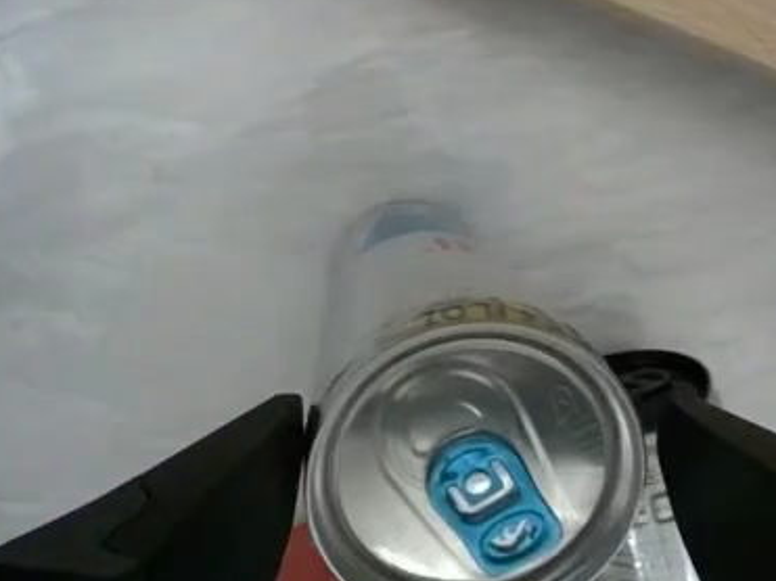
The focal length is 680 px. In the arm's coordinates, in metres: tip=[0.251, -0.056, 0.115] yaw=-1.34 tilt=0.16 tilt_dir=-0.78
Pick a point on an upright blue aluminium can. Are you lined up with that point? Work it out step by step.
Upright blue aluminium can: pixel (469, 475)
Spot straight below the gripper: (476, 421)
Gap right in the image ≈ -0.002 m
Gap up in the image ≈ -0.007 m
Image right, in the arm's axes = (cos(yaw), sin(yaw)) = (cos(-1.34), sin(-1.34)) = (0.229, -0.973)
Image up, in the arm's axes = (-sin(yaw), cos(yaw)) = (0.973, 0.229)
Move = gap right * image right + gap up * image up = -0.002 * (0.229, -0.973) + (-0.007) * (0.973, 0.229) = (-0.007, 0.000) m
Target = tip + move = (0.251, -0.056) + (-0.007, 0.000) = (0.244, -0.056) m
Length of the move = sqrt((-0.007)^2 + 0.000^2) = 0.007 m
Lined up (within 0.02 m)? 0.007 < 0.02, so yes
